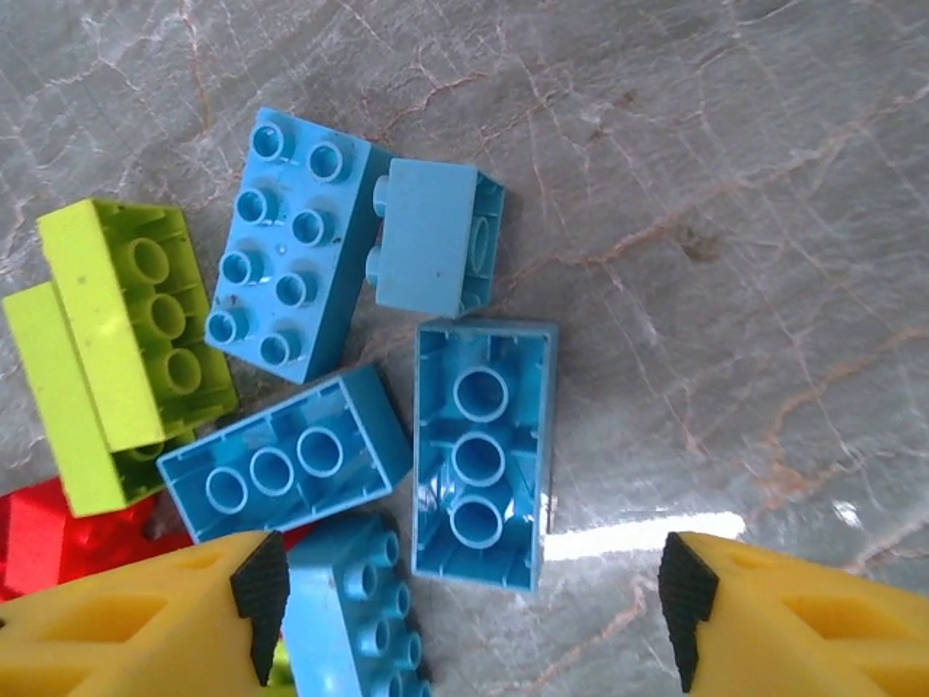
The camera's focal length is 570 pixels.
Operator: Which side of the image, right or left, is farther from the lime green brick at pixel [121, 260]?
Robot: Right.
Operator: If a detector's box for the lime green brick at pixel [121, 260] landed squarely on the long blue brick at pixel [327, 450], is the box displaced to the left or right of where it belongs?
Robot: Right.
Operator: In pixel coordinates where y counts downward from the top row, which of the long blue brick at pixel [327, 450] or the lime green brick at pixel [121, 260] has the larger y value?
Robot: The long blue brick.
